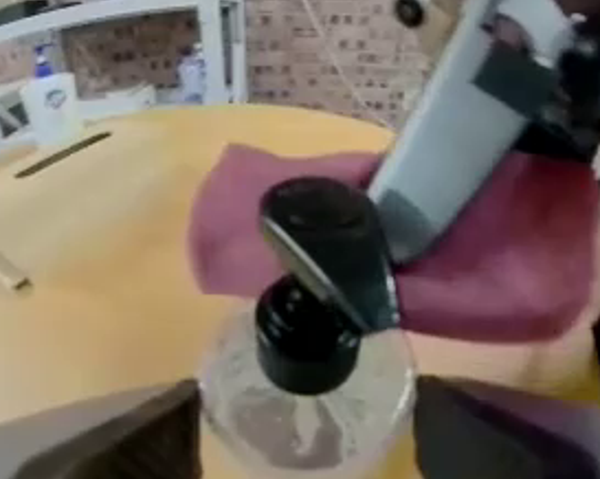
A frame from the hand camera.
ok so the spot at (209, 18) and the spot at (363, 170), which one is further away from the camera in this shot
The spot at (209, 18).
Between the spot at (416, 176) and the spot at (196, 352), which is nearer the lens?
The spot at (416, 176).
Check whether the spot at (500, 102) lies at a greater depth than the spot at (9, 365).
Nope.
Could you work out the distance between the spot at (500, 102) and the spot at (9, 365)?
Roughly 0.329 m.
